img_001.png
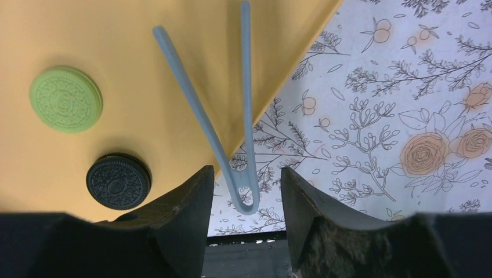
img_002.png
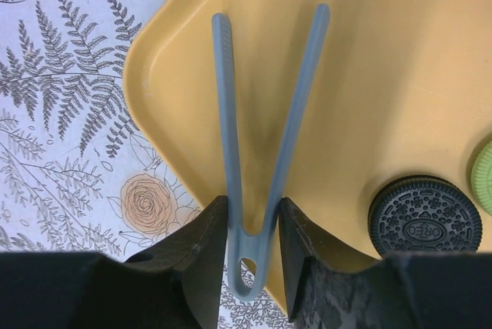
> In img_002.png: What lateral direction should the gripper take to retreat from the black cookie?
left
